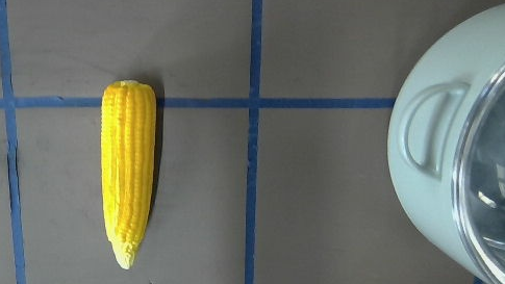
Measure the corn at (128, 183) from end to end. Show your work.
Physical span: about 18.2 cm
Edges: (128, 81), (128, 268)
Apparent span = 268 - 81 = 187 px
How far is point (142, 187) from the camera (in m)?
0.45
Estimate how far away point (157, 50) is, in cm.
46.2
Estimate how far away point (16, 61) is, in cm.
46.5
